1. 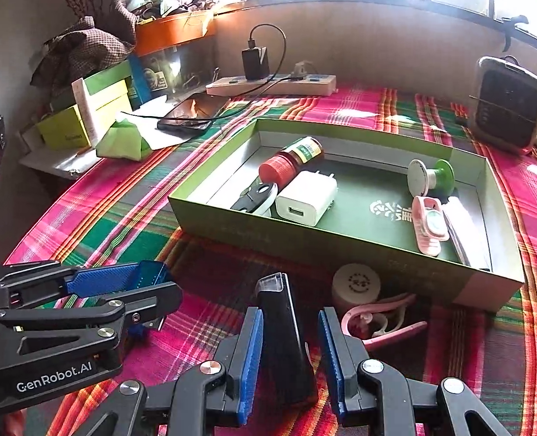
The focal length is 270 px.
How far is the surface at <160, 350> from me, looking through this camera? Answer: 0.138 metres
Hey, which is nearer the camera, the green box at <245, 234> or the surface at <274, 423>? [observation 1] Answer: The surface at <274, 423>
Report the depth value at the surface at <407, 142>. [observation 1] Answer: 0.222 metres
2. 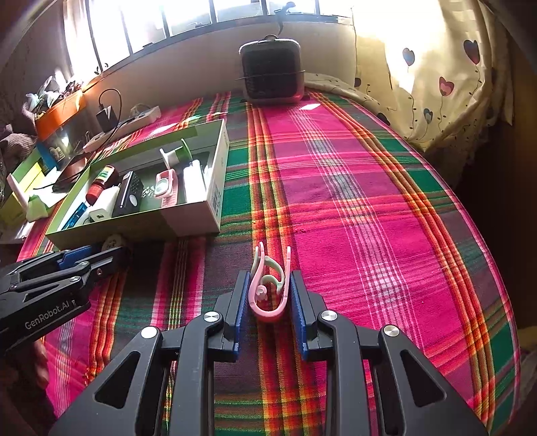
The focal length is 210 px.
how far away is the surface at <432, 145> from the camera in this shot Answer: 0.350 metres
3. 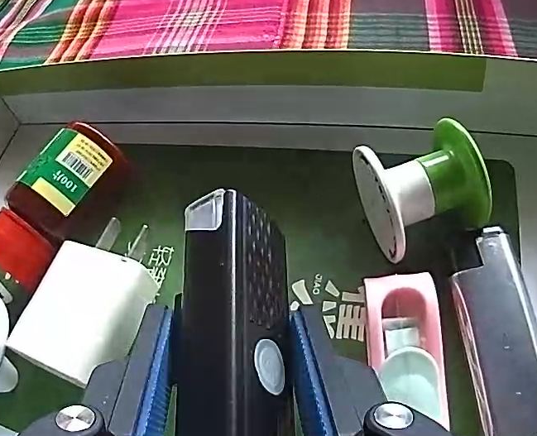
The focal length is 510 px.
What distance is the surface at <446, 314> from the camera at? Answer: 0.136 metres
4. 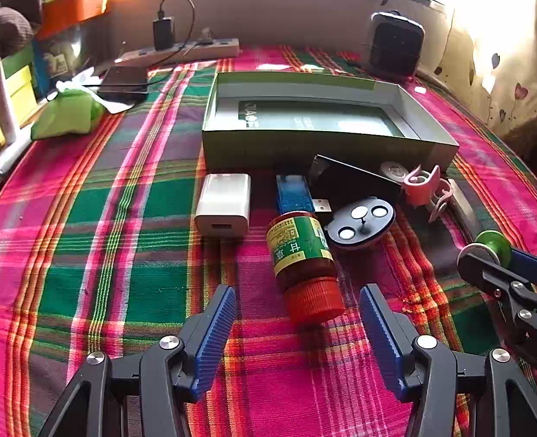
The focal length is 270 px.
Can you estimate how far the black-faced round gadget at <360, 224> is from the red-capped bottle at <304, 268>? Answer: 0.057 metres
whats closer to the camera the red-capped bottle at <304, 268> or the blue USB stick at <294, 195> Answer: The red-capped bottle
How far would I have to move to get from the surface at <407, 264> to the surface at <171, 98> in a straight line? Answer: 0.322 metres
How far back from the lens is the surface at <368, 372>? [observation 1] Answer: 0.069 metres
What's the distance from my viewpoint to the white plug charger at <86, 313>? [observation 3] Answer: 0.136 metres
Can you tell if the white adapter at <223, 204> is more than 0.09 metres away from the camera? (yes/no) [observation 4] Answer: Yes
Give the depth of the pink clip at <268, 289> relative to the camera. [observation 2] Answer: 0.123 metres
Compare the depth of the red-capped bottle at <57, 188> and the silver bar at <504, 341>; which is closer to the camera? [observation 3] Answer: The silver bar
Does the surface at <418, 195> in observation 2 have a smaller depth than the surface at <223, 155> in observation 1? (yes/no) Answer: Yes
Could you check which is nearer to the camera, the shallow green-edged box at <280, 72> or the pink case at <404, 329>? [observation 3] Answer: The pink case
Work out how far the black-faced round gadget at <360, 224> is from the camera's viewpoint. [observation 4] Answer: 0.159 metres
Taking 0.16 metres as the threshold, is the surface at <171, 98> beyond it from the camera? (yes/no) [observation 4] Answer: Yes
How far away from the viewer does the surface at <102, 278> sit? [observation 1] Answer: 0.148 metres
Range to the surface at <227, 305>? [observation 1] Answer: 0.158 metres
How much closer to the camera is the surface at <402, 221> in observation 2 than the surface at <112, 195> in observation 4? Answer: 0.045 metres
